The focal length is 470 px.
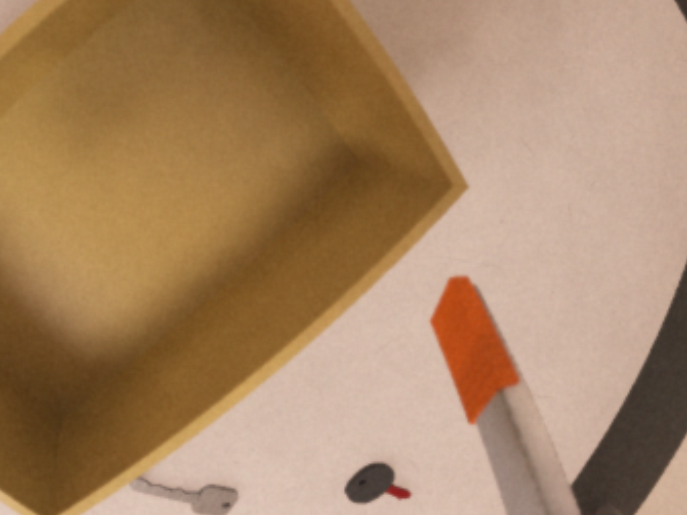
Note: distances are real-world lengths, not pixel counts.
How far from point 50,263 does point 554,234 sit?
24.3 centimetres

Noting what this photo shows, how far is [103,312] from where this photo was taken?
153 millimetres

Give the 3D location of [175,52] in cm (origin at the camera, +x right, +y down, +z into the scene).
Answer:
(-5.3, -6.7, 13.7)

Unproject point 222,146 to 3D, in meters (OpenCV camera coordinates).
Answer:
(-0.041, -0.038, 0.154)

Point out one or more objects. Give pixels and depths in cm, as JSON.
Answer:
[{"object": "bin", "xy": [136, 202], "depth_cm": 14.6}, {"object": "key", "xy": [197, 499], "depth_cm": 19.7}]

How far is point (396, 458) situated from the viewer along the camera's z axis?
0.25 m

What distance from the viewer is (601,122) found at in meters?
0.25

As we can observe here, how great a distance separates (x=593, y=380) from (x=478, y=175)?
0.703ft

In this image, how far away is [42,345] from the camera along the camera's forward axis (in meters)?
0.15

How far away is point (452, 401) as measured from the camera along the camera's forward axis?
249 millimetres

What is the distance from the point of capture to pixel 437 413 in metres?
0.25

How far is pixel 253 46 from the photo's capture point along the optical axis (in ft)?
0.49

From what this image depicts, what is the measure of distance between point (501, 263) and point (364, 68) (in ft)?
0.49

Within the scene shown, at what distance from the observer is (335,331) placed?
200 millimetres
